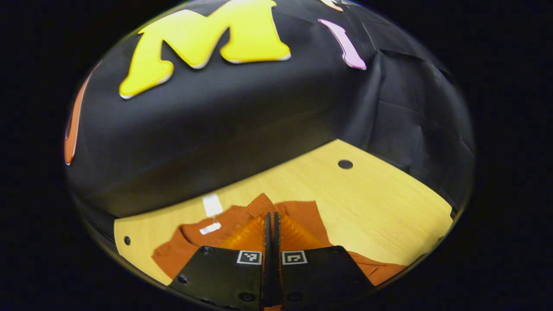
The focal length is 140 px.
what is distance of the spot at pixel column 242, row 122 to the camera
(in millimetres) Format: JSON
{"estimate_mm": 279}
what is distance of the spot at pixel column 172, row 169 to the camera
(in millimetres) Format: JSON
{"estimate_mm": 245}
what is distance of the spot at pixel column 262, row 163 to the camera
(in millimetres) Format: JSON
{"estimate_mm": 378}
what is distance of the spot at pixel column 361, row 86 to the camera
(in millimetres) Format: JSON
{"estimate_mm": 418}
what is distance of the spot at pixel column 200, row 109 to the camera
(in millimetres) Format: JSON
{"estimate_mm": 214}
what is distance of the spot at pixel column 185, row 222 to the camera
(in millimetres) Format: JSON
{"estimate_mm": 260}
